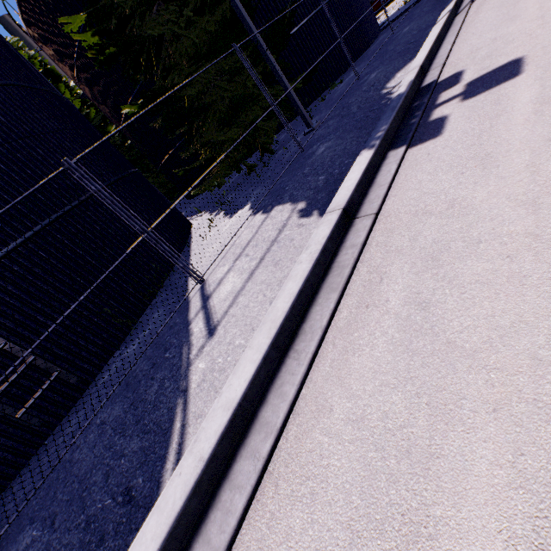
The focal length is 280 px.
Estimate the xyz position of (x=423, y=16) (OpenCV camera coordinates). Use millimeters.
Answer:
(6176, -10821, 11523)

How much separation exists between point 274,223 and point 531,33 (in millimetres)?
5287

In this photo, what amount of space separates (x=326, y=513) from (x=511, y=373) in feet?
4.75

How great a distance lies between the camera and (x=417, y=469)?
1632 mm

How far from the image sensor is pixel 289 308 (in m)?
3.07

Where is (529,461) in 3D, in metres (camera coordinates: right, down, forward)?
(1.27, 0.93, 1.38)

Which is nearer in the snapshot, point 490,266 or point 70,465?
point 490,266

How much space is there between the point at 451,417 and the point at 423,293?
3.46 feet

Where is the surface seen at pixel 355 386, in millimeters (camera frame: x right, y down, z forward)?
(653, 898, 2236)

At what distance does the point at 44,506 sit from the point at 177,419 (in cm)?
230

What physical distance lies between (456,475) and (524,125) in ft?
12.0

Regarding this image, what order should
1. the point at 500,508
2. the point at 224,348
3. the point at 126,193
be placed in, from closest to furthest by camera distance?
the point at 500,508 → the point at 224,348 → the point at 126,193

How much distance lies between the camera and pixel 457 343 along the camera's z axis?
1971 mm

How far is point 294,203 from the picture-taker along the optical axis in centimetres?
606

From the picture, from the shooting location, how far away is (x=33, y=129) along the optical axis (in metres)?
6.99

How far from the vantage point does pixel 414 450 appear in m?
1.70

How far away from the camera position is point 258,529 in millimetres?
1964

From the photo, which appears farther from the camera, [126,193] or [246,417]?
[126,193]

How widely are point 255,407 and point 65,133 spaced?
31.0 ft

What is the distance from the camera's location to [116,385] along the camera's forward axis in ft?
15.8

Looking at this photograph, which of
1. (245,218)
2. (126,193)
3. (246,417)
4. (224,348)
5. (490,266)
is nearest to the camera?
(490,266)

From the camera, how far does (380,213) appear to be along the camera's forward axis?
3.71 m

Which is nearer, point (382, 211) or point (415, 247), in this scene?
point (415, 247)
